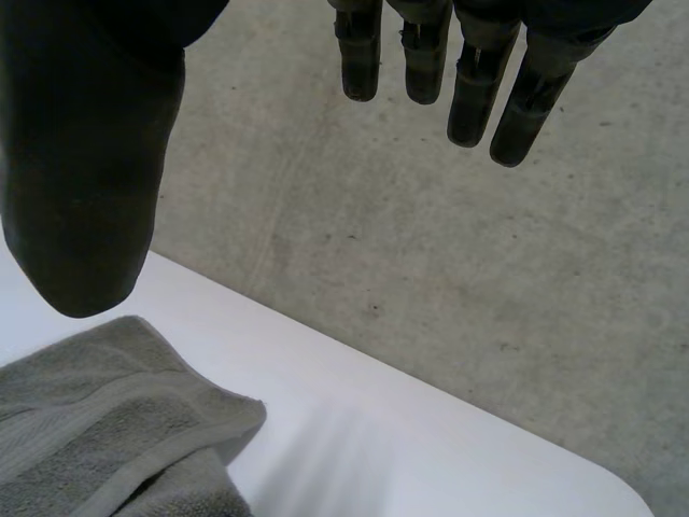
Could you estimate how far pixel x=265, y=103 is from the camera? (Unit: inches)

26.7 in

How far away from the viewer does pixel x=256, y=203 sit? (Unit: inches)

27.7 in

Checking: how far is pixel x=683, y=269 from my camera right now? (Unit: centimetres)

56.3 cm

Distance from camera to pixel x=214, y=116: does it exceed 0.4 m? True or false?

true

